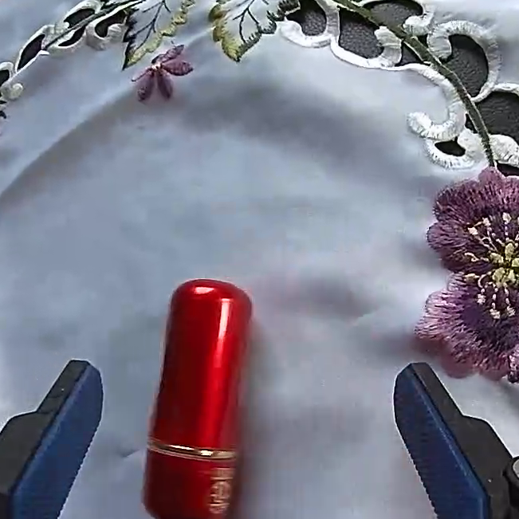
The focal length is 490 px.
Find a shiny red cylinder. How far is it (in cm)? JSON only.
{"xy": [189, 479], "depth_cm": 12.0}
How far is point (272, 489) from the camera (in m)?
0.131
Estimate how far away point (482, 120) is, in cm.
14.0
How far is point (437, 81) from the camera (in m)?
0.150
